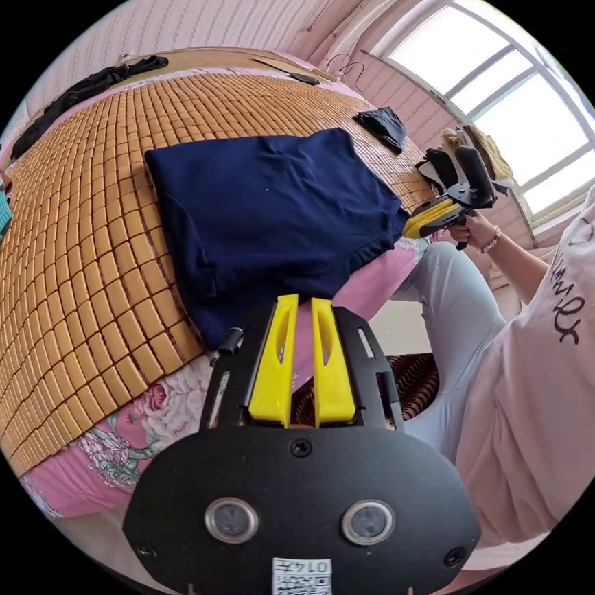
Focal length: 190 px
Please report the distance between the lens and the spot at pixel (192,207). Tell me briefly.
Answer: 21.0cm, roughly.
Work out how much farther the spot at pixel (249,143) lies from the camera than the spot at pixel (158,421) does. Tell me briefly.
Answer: The spot at pixel (249,143) sits 13.7cm further back.
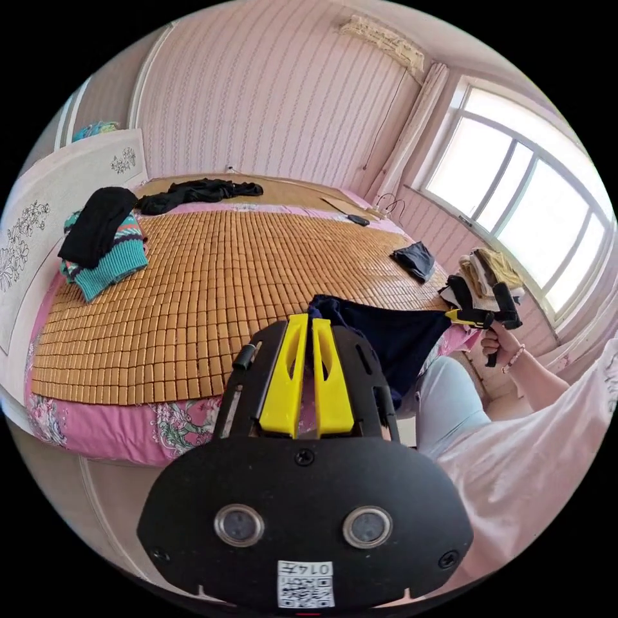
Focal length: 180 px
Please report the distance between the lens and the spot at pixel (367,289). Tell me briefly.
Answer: 62.1cm, roughly.
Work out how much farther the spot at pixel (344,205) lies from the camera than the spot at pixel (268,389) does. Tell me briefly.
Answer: The spot at pixel (344,205) sits 121.7cm further back.
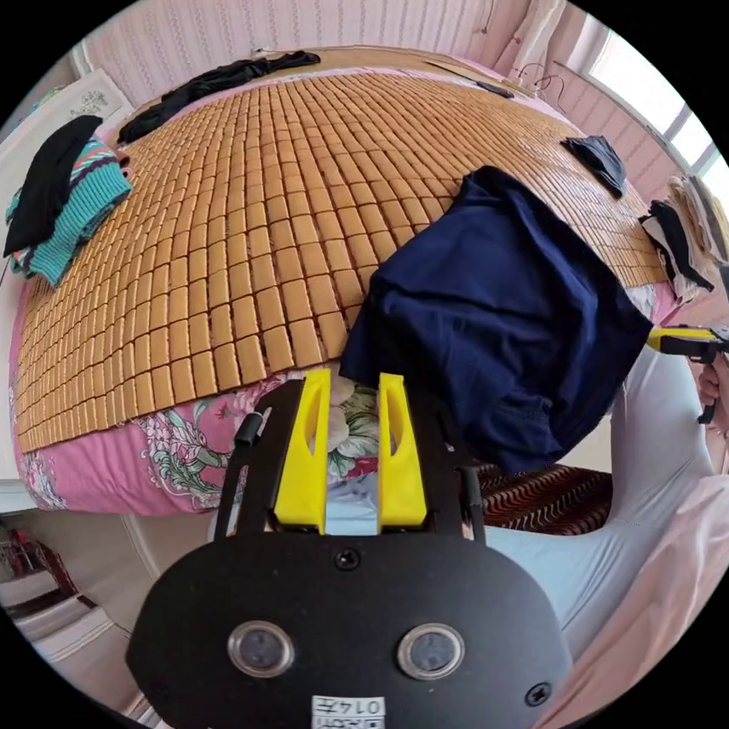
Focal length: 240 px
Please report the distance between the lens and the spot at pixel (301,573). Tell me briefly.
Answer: 4.0cm, roughly.
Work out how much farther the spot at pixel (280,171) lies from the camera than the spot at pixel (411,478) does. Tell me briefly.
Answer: The spot at pixel (280,171) sits 16.3cm further back.
